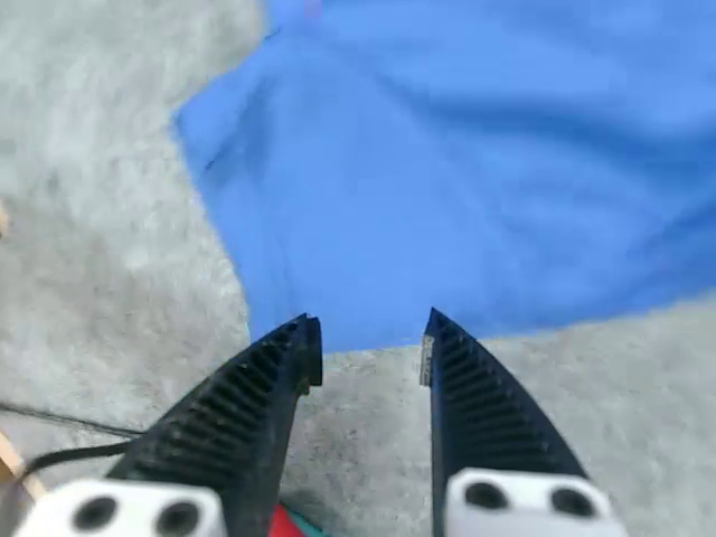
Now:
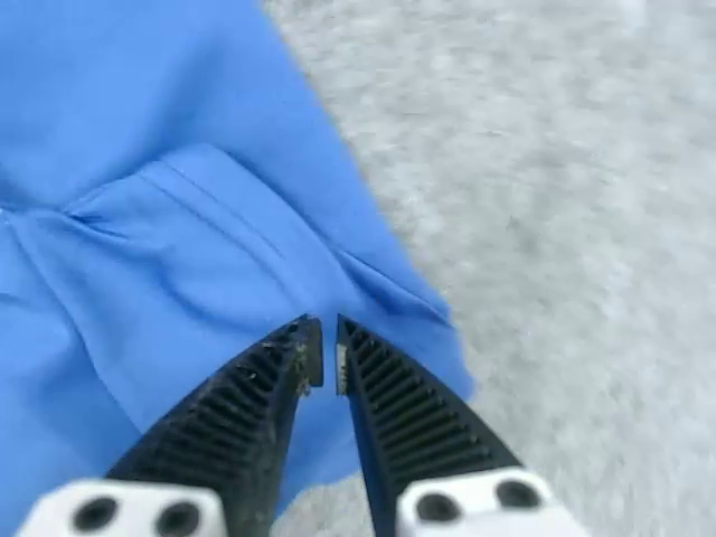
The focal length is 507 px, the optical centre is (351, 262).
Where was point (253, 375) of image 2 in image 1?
on the gripper
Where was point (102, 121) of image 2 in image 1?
out of view
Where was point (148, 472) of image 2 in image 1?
on the gripper
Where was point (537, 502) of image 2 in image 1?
on the gripper
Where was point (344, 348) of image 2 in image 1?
moved
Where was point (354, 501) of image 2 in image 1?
[689, 317]
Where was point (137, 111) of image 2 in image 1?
out of view
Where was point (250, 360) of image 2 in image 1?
on the gripper
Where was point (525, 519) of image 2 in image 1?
on the gripper
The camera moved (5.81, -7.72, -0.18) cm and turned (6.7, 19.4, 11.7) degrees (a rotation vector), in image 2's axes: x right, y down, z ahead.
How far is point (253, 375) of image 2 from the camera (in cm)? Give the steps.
Match in image 1: it moves with the camera, so can't triangulate
Depth ≈ 10.8 cm
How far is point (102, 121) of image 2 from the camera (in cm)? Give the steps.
Match in image 1: out of view, so can't triangulate
Depth ≈ 13.8 cm
